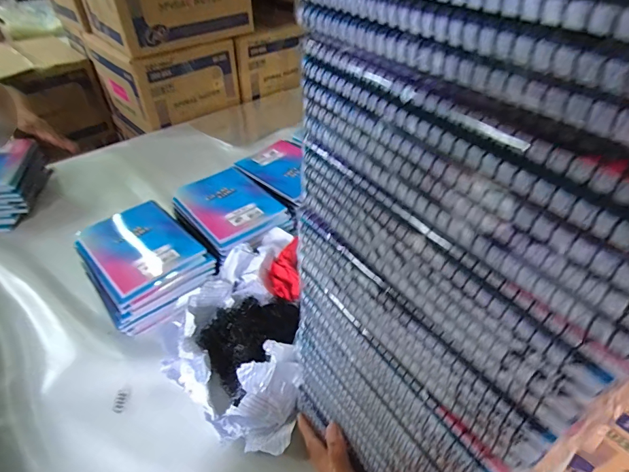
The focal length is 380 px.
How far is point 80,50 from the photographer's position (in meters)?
1.59

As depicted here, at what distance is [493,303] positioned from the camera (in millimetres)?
154

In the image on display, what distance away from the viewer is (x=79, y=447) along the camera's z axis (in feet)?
1.71

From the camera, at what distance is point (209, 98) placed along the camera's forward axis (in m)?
1.25

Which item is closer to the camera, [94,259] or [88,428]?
[88,428]

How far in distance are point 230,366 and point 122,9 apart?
0.99 meters

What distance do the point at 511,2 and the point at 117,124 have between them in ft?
5.22

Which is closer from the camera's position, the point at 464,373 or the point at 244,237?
the point at 464,373

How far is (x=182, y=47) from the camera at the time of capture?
3.699 feet

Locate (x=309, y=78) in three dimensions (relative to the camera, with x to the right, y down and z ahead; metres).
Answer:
(-0.003, -0.087, 0.212)

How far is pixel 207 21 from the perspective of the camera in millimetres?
1161

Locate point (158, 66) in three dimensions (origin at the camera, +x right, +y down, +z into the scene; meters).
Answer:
(-0.447, -0.482, 1.090)

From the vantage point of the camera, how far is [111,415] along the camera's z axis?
55.2cm

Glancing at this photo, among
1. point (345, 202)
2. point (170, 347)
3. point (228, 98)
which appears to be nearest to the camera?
point (345, 202)

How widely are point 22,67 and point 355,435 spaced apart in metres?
1.54

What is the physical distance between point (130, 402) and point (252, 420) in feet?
0.64

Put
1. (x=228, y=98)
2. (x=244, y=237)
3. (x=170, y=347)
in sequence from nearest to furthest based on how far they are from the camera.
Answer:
(x=170, y=347) → (x=244, y=237) → (x=228, y=98)

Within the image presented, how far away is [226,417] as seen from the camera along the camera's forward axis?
1.716 feet

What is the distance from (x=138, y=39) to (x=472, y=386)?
3.920 ft

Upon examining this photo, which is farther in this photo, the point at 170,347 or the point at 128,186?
the point at 128,186

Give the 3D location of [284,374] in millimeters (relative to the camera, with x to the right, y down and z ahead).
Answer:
(-40, 185, 512)

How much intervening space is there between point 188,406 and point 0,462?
0.25 metres

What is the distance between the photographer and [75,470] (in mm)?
501
